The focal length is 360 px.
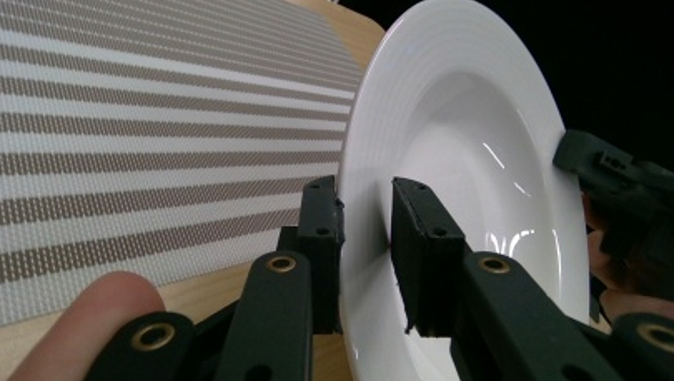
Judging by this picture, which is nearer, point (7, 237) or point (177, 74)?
point (7, 237)

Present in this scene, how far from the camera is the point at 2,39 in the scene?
174 mm

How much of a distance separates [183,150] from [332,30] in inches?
12.57

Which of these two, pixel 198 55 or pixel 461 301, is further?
pixel 198 55

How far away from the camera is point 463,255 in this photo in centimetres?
7.6

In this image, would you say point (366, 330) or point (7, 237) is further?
point (7, 237)

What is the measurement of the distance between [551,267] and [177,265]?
0.20 metres

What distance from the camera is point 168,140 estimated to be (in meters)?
0.20

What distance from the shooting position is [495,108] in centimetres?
19.2

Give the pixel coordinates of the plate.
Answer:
(445, 138)

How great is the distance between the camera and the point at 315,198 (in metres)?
0.09

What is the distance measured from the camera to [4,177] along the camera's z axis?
0.14 metres

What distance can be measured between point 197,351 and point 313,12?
46.7cm

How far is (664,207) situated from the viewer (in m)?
0.21

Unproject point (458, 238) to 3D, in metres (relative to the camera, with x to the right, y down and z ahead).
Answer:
(0.025, 0.010, 0.075)

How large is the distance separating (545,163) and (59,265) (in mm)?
243

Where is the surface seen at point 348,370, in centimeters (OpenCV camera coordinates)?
(0.6, 9.3, 18.6)

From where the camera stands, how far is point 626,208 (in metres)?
0.22
